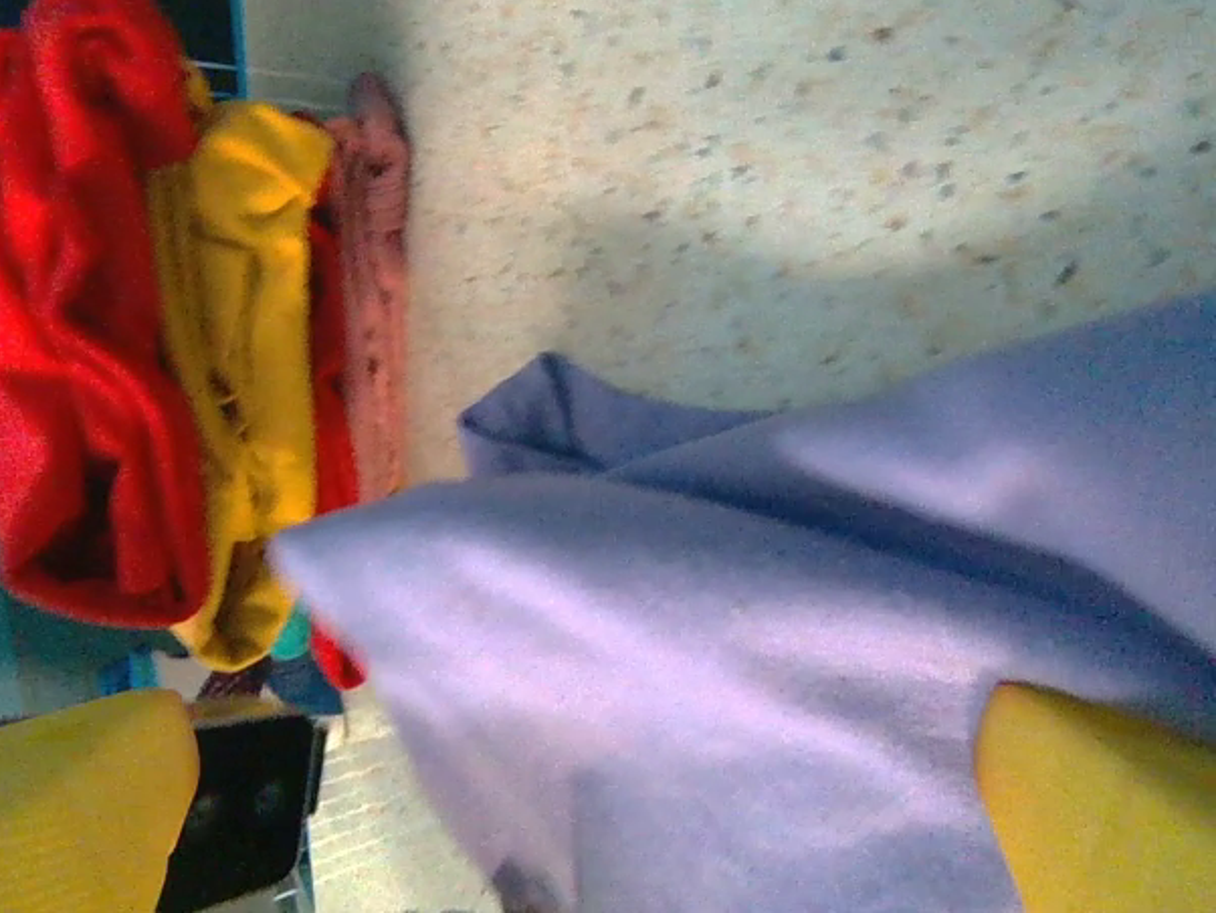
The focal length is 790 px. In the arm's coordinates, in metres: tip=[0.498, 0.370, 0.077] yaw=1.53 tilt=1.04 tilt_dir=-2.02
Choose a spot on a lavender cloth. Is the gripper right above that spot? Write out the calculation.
Lavender cloth: pixel (687, 651)
Going straight down, the gripper lands at: (801, 662)
Gap right in the image ≈ -0.018 m
Gap up in the image ≈ -0.003 m
Image right, in the arm's axes = (cos(yaw), sin(yaw)) = (cos(1.53), sin(1.53)) = (0.041, 0.999)
Image up, in the arm's axes = (-sin(yaw), cos(yaw)) = (-0.999, 0.041)
Move = gap right × image right + gap up × image up = -0.018 × (0.041, 0.999) + (-0.003) × (-0.999, 0.041) = (0.002, -0.018) m
Target = tip + move = (0.498, 0.370) + (0.002, -0.018) = (0.500, 0.352) m
Length of the move = √(0.002² + (-0.018)²) = 0.018 m
Lined up (within 0.02 m)? 0.018 < 0.02, so yes
